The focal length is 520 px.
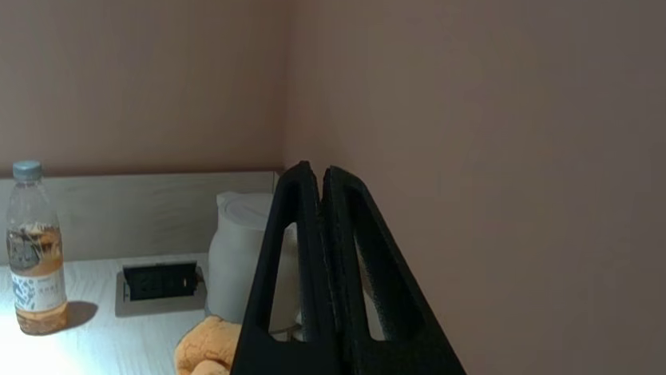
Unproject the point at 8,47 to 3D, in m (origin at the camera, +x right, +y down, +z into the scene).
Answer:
(-0.467, -0.201, 0.703)

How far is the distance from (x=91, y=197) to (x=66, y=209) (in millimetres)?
45

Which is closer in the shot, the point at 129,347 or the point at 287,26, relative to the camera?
the point at 129,347

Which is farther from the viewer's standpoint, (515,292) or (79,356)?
(79,356)

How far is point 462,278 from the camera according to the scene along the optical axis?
0.44m

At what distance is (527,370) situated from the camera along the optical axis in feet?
1.24

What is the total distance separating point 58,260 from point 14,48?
320 millimetres

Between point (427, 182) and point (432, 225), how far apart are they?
0.04 m

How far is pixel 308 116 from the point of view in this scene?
30.14 inches

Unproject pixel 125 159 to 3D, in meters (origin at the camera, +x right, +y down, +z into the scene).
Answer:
(-0.342, -0.046, 0.820)

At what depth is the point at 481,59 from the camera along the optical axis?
408 millimetres

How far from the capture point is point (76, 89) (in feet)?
2.48

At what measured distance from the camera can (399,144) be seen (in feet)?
1.72

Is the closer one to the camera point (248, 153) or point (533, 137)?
point (533, 137)

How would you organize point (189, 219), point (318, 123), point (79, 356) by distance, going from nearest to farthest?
point (79, 356) → point (318, 123) → point (189, 219)

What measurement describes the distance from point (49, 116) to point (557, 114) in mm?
711

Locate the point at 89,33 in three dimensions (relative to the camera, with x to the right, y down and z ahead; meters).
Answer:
(-0.358, -0.225, 0.732)

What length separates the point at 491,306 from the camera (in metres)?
0.41

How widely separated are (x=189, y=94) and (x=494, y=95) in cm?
55.1

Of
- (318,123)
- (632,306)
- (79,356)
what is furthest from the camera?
(318,123)

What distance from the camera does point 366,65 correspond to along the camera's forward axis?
0.58m

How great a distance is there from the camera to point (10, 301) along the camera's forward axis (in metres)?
0.70

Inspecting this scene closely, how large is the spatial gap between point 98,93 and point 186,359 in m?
0.45
